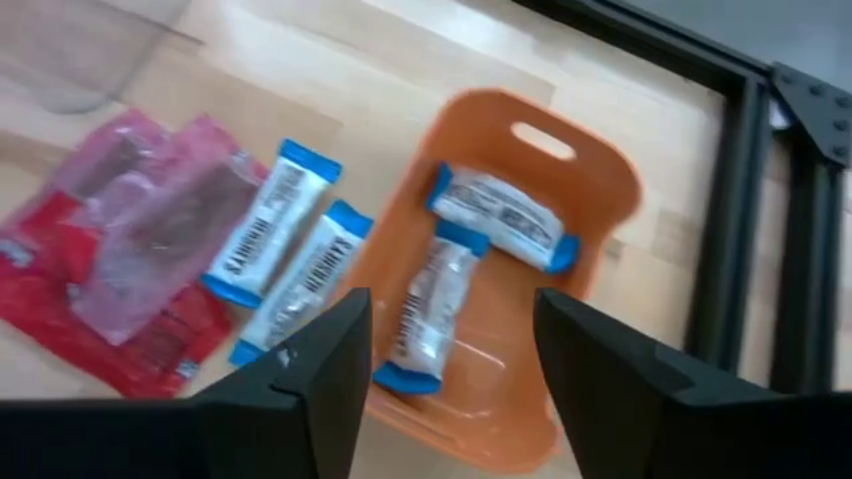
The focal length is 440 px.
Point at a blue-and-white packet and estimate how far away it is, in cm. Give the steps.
Pixel: (302, 174)
Edges: (227, 298), (315, 153)
Apparent size = √((315 - 227)² + (298 - 153)²) = 170 px
Physical size ≈ 8.6 cm
Distance from the camera = focal length · physical size / apparent size = 440 · 8.6 / 170 = 22.3 cm
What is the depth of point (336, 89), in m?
0.261
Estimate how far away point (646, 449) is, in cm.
6.4
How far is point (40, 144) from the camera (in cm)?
22.6
